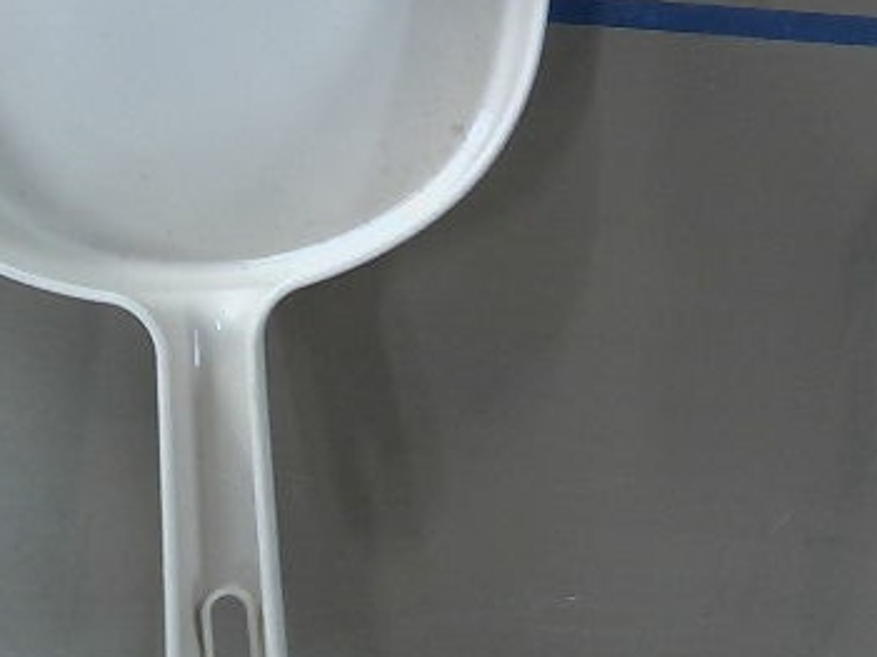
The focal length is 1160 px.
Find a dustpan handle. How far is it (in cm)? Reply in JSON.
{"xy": [221, 560], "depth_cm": 31.9}
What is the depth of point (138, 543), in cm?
38.9
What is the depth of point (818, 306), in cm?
38.3
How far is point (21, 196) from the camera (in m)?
0.386
